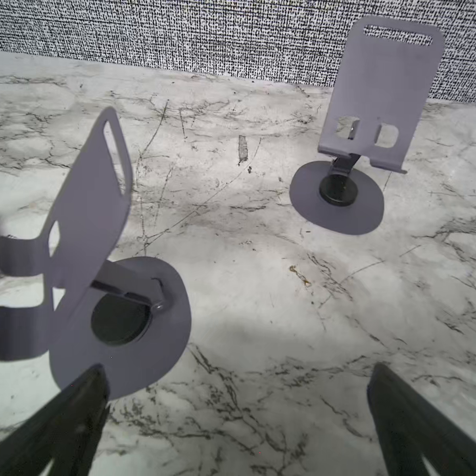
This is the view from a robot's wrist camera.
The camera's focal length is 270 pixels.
[INFO] gripper line to the purple stand at (x=93, y=230), vertical (wrist cam) (cm; count down as positive): -4.8
[INFO] the purple stand at (x=93, y=230) sideways correction (cm; positive means left): +5.1
